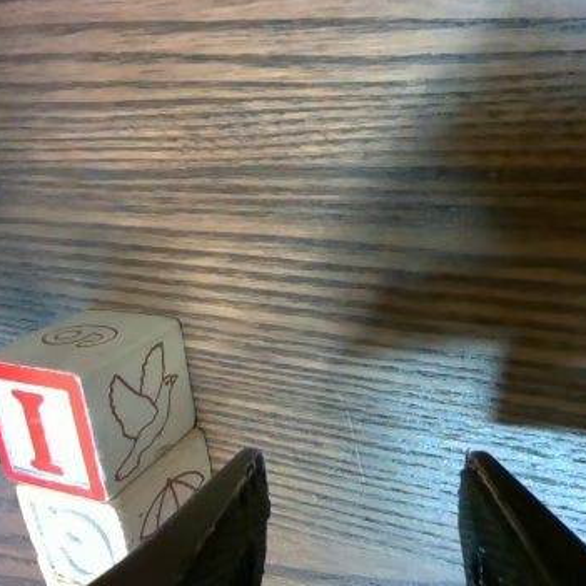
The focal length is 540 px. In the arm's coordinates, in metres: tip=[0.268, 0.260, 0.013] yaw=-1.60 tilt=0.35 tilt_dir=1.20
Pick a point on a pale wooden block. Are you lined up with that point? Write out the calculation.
Pale wooden block: at (85, 386)
Going straight down, the gripper lands at: (395, 415)
Error right in the image ~ -0.053 m
Error up in the image ~ 0.011 m
Image right, in the arm's axes = (cos(yaw), sin(yaw)) = (cos(-1.60), sin(-1.60)) = (-0.029, -1.000)
Image up, in the arm's axes = (-sin(yaw), cos(yaw)) = (1.000, -0.029)
Move = error right * image right + error up * image up = -0.053 * (-0.029, -1.000) + 0.011 * (1.000, -0.029) = (0.013, 0.053) m
Target = tip + move = (0.268, 0.260) + (0.013, 0.053) = (0.281, 0.313) m
Length of the move = sqrt(0.013**2 + 0.053**2) = 0.055 m
Lined up (within 0.02 m)? 0.055 >= 0.02, so no
